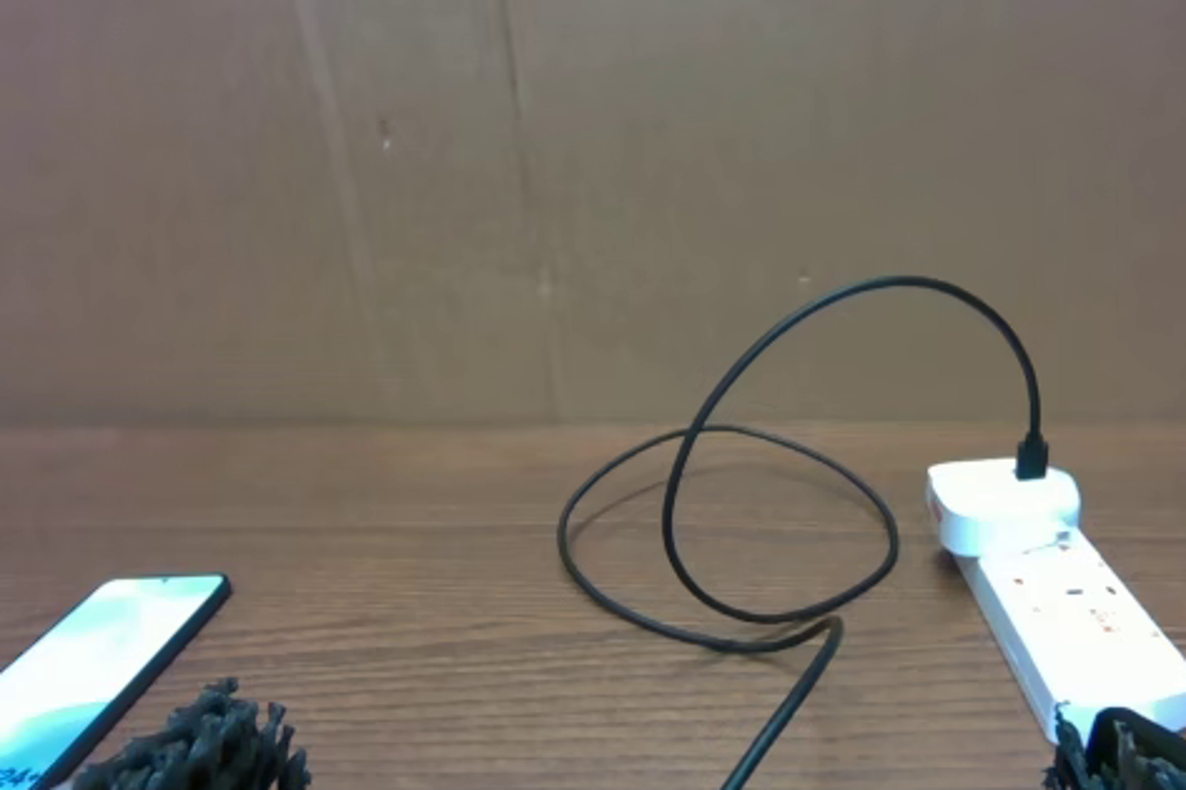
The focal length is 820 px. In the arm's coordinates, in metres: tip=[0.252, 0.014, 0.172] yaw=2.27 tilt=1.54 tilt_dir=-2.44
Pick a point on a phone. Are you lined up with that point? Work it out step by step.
Phone: pixel (8, 743)
Spot straight below the gripper: below the image
Offset right in the image: about -0.303 m
Offset up in the image: about 0.182 m
Image right, in the arm's axes = (cos(yaw), sin(yaw)) = (cos(2.27), sin(2.27)) = (-0.644, 0.765)
Image up, in the arm's axes = (-sin(yaw), cos(yaw)) = (-0.765, -0.644)
Move = offset right * image right + offset up * image up = -0.303 * (-0.644, 0.765) + 0.182 * (-0.765, -0.644) = (0.056, -0.349) m
New position = tip + move = (0.252, 0.014) + (0.056, -0.349) = (0.308, -0.335) m
Length of the move = sqrt(0.056^2 + (-0.349)^2) = 0.353 m
Lined up (within 0.02 m)? 0.353 >= 0.02, so no
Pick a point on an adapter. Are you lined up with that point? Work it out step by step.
Adapter: pixel (1094, 660)
Spot straight below the gripper: below the image
Offset right in the image: about 0.158 m
Offset up in the image: about 0.193 m
Image right, in the arm's axes = (cos(yaw), sin(yaw)) = (cos(2.27), sin(2.27)) = (-0.644, 0.765)
Image up, in the arm's axes = (-sin(yaw), cos(yaw)) = (-0.765, -0.644)
Move = offset right * image right + offset up * image up = 0.158 * (-0.644, 0.765) + 0.193 * (-0.765, -0.644) = (-0.249, -0.003) m
New position = tip + move = (0.252, 0.014) + (-0.249, -0.003) = (0.003, 0.011) m
Length of the move = sqrt((-0.249)^2 + (-0.003)^2) = 0.249 m
Lined up (within 0.02 m)? 0.249 >= 0.02, so no
